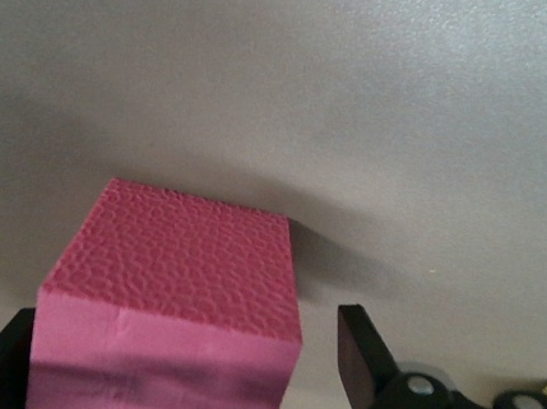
<question>What's the distance from my viewpoint to the pink block (cm)?</question>
<answer>10.9 cm</answer>
